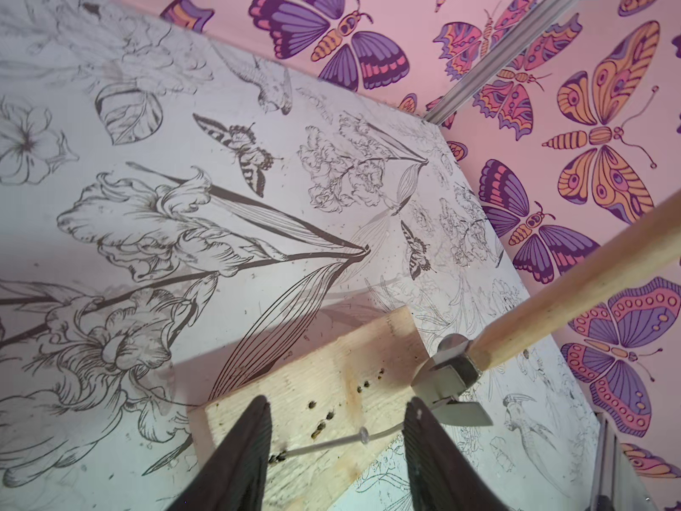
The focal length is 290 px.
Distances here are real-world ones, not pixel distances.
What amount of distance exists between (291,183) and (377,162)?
0.195 metres

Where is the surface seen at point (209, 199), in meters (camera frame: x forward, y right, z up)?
(0.250, -0.115, 0.046)

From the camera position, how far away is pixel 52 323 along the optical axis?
0.160 metres

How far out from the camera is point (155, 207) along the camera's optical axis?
0.220 metres

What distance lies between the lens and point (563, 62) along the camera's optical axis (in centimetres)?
57.4

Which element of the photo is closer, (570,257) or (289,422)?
(289,422)

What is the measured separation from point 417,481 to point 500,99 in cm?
78.7

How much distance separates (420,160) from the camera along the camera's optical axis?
0.576 meters

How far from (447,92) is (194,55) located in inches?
23.74

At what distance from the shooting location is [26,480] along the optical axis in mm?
134

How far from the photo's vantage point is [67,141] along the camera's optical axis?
0.201m

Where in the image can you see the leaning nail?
[325,444]

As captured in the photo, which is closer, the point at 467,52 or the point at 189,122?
the point at 189,122

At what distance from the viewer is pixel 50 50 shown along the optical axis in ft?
0.715

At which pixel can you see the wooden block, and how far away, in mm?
(343,354), 221 mm

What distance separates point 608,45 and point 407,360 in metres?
0.683

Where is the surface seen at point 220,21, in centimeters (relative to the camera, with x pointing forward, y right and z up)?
(35.9, -15.2, 27.9)

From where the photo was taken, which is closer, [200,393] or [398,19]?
[200,393]

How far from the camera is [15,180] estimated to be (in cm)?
17.4
